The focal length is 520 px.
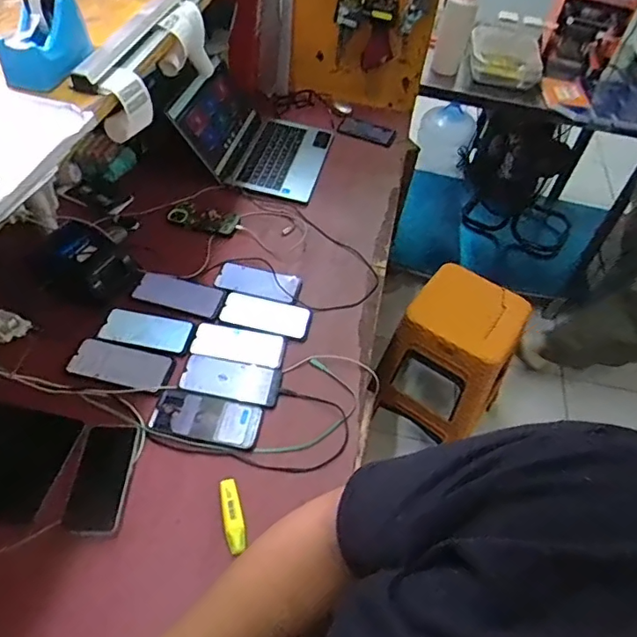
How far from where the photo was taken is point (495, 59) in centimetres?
163.3

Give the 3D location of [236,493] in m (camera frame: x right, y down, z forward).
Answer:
(-0.120, 0.255, 0.758)

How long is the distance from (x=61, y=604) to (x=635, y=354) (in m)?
1.759

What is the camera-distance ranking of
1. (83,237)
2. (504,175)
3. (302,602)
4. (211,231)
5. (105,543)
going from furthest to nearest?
1. (504,175)
2. (211,231)
3. (83,237)
4. (105,543)
5. (302,602)

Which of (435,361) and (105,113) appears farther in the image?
(435,361)

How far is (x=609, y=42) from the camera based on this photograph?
1.562m

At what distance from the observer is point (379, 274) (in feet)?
3.647

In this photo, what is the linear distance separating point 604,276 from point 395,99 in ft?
3.570

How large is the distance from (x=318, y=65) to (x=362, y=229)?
695 mm

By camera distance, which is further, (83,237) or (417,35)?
(417,35)

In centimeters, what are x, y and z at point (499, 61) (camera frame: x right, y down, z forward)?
(56.1, -79.8, 161.1)

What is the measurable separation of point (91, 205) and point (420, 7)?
0.935 meters

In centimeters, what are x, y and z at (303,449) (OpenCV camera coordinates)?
(-2.3, 20.3, 80.8)

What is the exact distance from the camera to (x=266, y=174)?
4.190 feet

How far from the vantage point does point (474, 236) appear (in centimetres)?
230.7

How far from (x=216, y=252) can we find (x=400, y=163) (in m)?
0.580

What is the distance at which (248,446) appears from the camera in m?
0.809

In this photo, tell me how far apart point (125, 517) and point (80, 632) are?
0.451ft

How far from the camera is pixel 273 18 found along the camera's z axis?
1378 millimetres

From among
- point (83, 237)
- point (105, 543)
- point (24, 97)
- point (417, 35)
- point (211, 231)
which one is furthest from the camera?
point (417, 35)

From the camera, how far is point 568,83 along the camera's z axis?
1.628m

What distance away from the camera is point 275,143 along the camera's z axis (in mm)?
1367

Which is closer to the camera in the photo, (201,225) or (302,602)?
(302,602)
